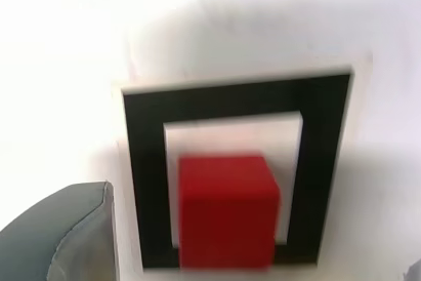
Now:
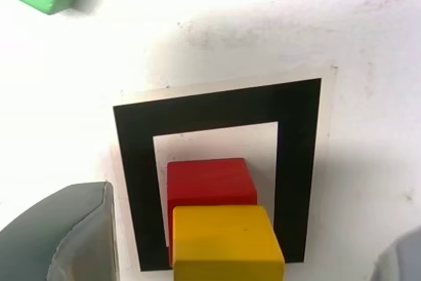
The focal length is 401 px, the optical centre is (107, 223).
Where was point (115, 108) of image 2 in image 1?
[125, 95]
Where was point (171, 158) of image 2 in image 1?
[183, 149]
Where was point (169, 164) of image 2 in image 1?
[181, 158]
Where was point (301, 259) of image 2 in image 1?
[314, 261]
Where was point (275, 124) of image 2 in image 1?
[297, 116]
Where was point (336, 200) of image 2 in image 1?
[356, 201]
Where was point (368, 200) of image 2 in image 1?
[390, 202]
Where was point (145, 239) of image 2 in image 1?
[150, 237]
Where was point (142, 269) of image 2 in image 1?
[145, 267]
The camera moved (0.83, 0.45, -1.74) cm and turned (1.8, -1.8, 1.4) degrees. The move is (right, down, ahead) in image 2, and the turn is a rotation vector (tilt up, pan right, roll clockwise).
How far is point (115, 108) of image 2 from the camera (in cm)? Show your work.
In image 1: (125, 95)
Lens distortion: small
Without the rotation = (125, 95) rotated by (-1.8, 1.8, -1.4) degrees = (134, 108)
Disparity in x = 134 - 115 = 19 px
Pixels from centre = 134 - 107 = 27 px
Depth = (focal length × move right - pixels from centre × move ahead) / disparity = (401 × 0.83 - 27 × (-1.74)) / 19 = (332.83 - (-46.98)) / 19 = 379.81 / 19 = 20.0 cm
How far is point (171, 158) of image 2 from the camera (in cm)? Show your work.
In image 1: (183, 149)
Lens distortion: small
Without the rotation = (183, 149) rotated by (-1.8, 1.8, -1.4) degrees = (194, 160)
Disparity in x = 194 - 171 = 23 px
Pixels from centre = 194 - 107 = 87 px
Depth = (focal length × move right - pixels from centre × move ahead) / disparity = (401 × 0.83 - 87 × (-1.74)) / 23 = (332.83 - (-151.38)) / 23 = 484.21 / 23 = 21.1 cm
